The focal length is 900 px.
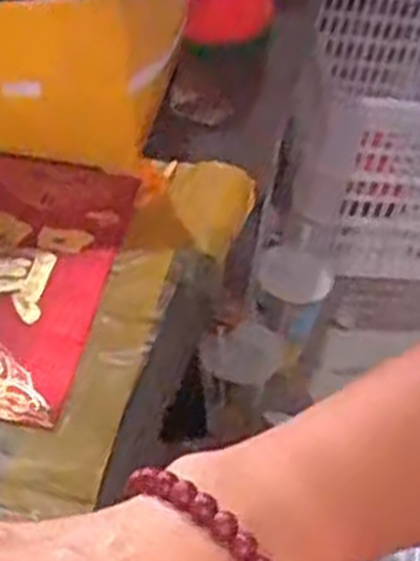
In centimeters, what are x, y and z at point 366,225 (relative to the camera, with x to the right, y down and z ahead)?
(23.1, -8.0, 134.7)

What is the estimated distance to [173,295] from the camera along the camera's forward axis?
429 mm

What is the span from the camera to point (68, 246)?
44.1 centimetres

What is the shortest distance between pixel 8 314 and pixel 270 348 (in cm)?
66.8

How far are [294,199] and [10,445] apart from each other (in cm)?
96.9

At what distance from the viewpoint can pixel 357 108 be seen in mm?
1166

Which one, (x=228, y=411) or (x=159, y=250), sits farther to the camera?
(x=228, y=411)

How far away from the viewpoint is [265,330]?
1041 millimetres

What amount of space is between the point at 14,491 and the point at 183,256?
14.9 centimetres

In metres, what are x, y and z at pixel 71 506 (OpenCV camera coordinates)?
(-0.054, 0.088, 0.346)

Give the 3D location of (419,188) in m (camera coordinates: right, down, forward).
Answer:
(0.304, -0.132, 1.329)

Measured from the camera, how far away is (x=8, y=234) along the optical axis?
1.453 feet

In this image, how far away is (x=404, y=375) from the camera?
33.1 cm

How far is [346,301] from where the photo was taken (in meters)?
1.316

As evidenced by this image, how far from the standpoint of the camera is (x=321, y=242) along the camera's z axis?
1.368 meters

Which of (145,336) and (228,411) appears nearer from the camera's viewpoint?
(145,336)

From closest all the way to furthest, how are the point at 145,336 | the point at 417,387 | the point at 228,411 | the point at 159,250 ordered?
the point at 417,387, the point at 145,336, the point at 159,250, the point at 228,411

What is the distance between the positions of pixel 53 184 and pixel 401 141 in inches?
33.34

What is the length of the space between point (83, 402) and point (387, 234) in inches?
41.64

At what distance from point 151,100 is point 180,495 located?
0.876 feet

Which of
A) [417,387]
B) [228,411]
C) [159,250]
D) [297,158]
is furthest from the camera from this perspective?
[297,158]

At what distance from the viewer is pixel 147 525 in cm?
25.3
